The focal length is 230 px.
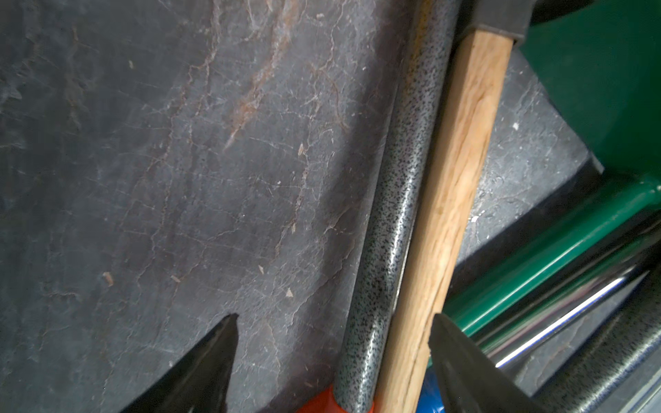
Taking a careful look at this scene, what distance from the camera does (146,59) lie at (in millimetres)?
130

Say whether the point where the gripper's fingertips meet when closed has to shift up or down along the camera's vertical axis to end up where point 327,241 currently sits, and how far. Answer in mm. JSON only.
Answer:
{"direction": "up", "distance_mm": 26}

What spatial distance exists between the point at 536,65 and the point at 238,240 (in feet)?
0.718

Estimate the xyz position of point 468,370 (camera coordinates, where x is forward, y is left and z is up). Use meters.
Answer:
(0.068, -0.040, -0.047)

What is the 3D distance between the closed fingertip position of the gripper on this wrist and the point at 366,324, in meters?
0.036

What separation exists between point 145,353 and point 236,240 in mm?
93

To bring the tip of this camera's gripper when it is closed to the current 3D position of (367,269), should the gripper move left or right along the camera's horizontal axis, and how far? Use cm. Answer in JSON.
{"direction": "right", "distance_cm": 1.9}

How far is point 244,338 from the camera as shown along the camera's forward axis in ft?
0.514

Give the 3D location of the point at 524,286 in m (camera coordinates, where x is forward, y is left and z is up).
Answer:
(0.146, -0.121, -0.050)

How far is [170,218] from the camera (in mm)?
142

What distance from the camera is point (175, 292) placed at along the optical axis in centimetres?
14.8

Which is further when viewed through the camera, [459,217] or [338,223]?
[338,223]

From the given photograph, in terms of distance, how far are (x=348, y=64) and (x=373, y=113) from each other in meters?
0.031

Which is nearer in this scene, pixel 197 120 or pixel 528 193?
pixel 197 120

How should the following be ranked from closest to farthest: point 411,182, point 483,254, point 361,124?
point 411,182 < point 361,124 < point 483,254

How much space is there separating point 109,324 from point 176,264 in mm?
56

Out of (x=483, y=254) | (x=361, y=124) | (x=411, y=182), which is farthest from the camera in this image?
(x=483, y=254)

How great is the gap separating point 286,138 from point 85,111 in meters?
0.112

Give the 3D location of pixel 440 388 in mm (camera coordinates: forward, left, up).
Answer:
(86, -40, -66)

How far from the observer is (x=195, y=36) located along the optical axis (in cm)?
13.1

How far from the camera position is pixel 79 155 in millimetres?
133

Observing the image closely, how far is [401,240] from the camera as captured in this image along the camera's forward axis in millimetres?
124

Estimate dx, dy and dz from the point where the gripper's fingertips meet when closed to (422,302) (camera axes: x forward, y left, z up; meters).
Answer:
(0.033, -0.050, -0.002)

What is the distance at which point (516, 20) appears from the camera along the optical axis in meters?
0.116

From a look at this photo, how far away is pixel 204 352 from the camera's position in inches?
2.97

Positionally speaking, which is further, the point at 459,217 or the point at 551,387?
the point at 551,387

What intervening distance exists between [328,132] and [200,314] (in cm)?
13.9
